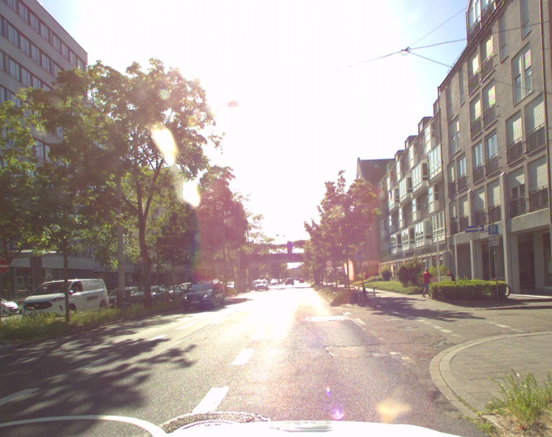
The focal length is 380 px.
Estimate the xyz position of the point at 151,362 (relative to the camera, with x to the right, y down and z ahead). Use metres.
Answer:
(-2.29, 2.63, 6.94)

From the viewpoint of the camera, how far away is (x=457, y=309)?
15.2 metres

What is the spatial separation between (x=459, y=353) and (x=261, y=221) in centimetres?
6146

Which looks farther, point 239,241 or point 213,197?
point 239,241

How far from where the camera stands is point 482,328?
9.39 metres

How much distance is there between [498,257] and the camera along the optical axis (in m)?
24.0

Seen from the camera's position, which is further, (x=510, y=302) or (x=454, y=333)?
(x=510, y=302)

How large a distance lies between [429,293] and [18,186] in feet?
66.7

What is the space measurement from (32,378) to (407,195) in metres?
41.1

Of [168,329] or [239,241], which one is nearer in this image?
[168,329]

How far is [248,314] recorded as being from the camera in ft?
52.5

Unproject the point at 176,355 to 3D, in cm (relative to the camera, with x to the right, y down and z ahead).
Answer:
(-201, 274, 761)

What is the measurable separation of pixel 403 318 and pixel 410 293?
12.9m

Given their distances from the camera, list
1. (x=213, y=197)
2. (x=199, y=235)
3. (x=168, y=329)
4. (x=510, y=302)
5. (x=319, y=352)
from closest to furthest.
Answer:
(x=319, y=352) → (x=168, y=329) → (x=510, y=302) → (x=213, y=197) → (x=199, y=235)

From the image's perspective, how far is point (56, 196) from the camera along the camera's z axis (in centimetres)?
1509

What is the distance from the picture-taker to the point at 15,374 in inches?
270

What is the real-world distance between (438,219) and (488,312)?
2123cm

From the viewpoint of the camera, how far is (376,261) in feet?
181

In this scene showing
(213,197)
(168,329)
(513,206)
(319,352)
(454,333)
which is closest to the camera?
(319,352)

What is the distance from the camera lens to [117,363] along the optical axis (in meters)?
7.03

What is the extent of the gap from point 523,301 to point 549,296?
3.94 ft

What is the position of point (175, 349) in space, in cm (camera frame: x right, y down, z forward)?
(-219, 285, 829)

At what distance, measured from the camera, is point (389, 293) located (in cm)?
2585
